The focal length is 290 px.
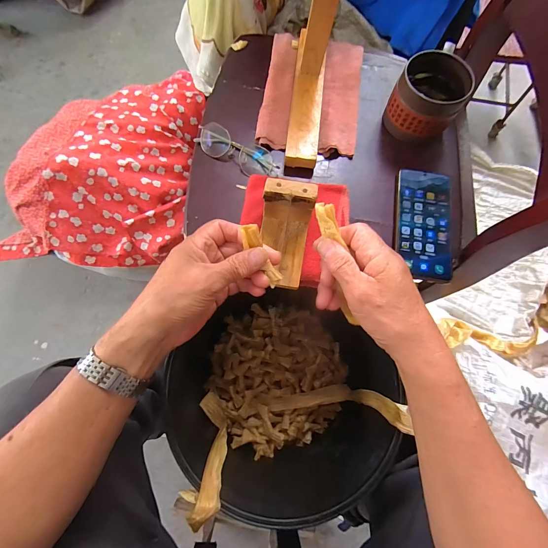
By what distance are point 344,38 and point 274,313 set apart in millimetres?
676

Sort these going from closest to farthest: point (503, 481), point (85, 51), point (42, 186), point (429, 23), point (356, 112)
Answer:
point (503, 481)
point (356, 112)
point (429, 23)
point (42, 186)
point (85, 51)

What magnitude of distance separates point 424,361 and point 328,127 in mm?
366

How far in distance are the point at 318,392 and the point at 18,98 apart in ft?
4.71

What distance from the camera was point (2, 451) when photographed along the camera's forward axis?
8.31 inches

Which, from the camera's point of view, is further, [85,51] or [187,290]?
[85,51]

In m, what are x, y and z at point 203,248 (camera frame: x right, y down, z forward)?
(-0.066, -0.024, 0.272)

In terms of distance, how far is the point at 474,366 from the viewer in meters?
0.55

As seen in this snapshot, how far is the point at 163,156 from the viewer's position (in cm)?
75.4

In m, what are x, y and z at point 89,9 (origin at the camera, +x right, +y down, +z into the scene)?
(-0.738, -1.060, 1.162)

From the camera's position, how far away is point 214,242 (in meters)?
0.28

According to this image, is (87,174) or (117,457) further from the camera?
(87,174)

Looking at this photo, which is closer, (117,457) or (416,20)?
(117,457)

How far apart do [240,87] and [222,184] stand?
183 mm

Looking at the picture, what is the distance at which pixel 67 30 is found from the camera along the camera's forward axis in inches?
44.87

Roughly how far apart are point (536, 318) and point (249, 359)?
0.75 m

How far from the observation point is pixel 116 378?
236mm

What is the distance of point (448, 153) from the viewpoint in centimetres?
44.7

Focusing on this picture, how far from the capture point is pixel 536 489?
500 millimetres

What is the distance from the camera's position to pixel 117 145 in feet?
2.30

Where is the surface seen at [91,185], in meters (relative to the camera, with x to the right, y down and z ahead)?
(-0.418, -0.204, 0.666)

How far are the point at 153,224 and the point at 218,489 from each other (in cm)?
57.7

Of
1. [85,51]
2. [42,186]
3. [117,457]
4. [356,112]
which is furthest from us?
[85,51]
